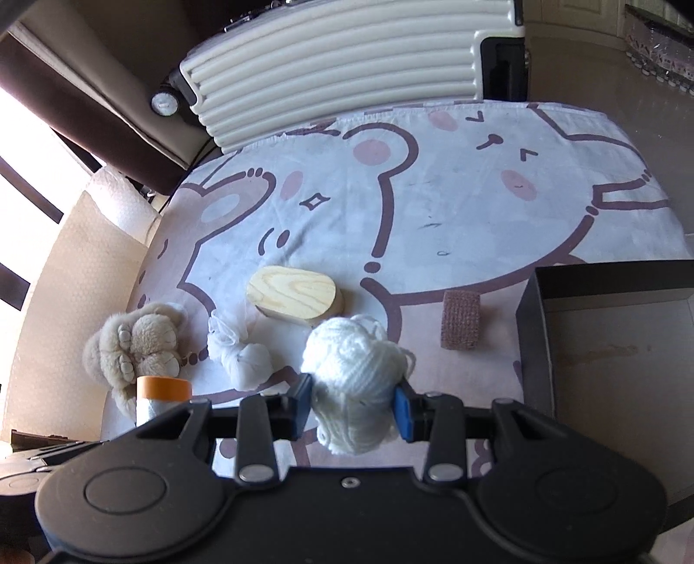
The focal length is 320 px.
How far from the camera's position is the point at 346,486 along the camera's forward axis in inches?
2.13

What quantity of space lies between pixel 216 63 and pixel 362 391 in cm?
43.3

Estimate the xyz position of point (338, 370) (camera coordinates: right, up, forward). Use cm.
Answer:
(-0.6, -2.6, 11.9)

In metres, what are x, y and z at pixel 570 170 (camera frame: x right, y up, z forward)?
(0.229, 0.139, 0.266)

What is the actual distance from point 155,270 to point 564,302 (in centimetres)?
47.6

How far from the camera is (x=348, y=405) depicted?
117 millimetres

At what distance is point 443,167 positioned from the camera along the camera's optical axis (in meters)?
0.311

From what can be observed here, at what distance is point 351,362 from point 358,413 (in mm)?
20

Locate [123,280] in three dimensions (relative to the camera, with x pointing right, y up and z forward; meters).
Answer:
(-0.351, 0.032, 0.403)

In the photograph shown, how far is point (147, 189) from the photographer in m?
0.552

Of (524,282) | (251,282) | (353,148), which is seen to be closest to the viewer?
(524,282)

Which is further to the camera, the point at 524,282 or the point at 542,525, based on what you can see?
the point at 524,282

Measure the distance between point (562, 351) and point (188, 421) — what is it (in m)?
0.234

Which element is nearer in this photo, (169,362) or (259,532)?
(259,532)

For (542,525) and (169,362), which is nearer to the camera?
(542,525)

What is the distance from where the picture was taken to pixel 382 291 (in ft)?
0.880

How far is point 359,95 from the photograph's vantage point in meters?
0.363

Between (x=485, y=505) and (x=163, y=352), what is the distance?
313 mm

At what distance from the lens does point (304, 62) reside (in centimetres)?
31.8

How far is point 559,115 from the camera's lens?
0.975 ft

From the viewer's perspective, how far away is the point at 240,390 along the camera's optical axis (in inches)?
9.46

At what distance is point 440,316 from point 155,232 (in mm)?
453

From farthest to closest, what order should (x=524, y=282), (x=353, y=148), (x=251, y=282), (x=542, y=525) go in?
(x=353, y=148) → (x=251, y=282) → (x=524, y=282) → (x=542, y=525)
